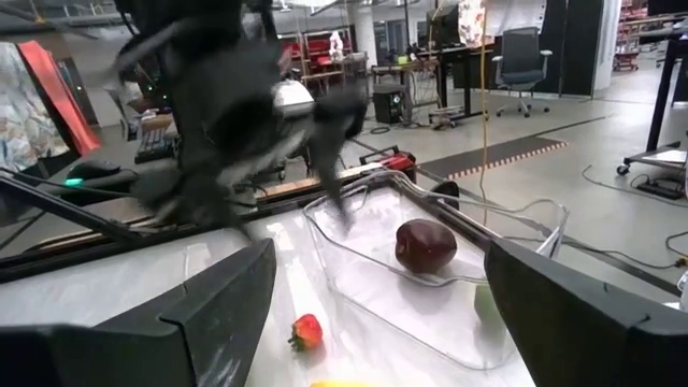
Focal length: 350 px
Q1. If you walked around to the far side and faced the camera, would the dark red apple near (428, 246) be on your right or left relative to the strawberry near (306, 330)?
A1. left

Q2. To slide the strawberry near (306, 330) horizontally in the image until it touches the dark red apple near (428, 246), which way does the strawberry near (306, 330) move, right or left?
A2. right

